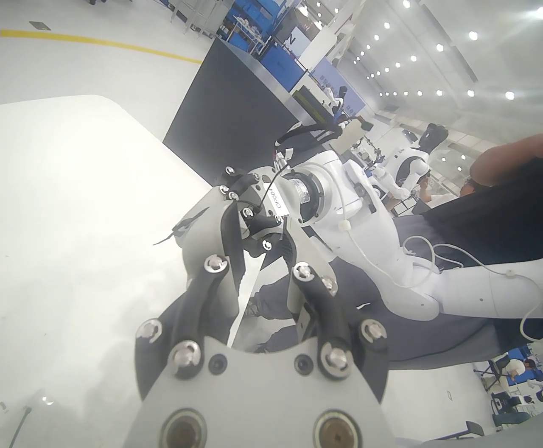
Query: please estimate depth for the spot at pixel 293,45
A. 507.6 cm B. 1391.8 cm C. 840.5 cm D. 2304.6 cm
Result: A
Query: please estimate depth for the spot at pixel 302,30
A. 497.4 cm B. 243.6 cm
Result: A
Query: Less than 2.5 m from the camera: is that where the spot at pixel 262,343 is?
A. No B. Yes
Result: B
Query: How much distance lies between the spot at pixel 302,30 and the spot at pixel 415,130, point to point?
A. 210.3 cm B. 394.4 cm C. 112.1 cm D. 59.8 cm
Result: B
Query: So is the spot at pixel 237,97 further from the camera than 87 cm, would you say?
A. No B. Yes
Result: A
